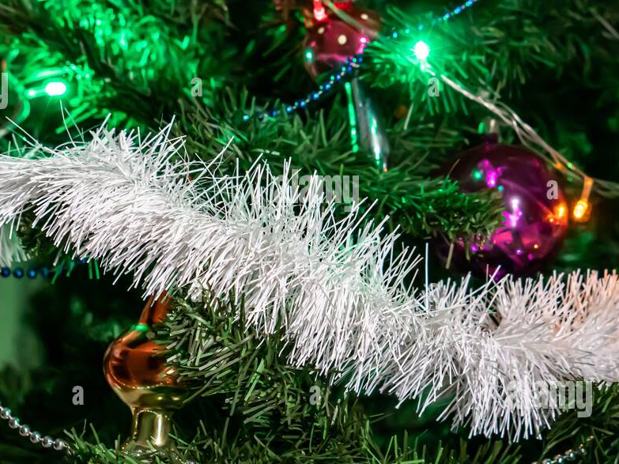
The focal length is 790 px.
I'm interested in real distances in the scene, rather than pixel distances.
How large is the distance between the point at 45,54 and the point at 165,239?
24 cm

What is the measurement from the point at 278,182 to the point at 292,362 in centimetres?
11

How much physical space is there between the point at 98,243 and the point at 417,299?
185 mm

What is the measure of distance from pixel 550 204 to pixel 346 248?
0.20 m

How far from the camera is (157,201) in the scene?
43 cm

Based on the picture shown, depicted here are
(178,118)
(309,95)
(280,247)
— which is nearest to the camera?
(280,247)

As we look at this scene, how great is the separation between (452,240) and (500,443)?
13 cm

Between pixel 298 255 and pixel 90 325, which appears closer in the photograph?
pixel 298 255

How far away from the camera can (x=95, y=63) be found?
557mm

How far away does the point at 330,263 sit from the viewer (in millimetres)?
438

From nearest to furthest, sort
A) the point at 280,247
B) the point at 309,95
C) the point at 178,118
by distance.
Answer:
the point at 280,247
the point at 178,118
the point at 309,95

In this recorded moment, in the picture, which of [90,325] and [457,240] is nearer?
[457,240]

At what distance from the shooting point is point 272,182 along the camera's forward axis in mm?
488

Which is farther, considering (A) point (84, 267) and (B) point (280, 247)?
(A) point (84, 267)

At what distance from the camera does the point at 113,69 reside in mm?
559

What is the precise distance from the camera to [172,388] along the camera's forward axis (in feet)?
1.58

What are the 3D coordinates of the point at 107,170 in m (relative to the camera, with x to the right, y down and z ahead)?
(-0.11, -0.03, 0.45)

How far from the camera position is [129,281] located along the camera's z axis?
67 centimetres

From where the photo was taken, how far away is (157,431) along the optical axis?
50 cm

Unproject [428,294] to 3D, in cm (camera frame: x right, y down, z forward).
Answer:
(7, 4, 47)

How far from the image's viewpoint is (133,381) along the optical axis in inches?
19.1

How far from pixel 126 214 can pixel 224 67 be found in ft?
0.83

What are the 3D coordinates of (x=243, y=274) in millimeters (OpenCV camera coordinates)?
(-36, 23, 428)
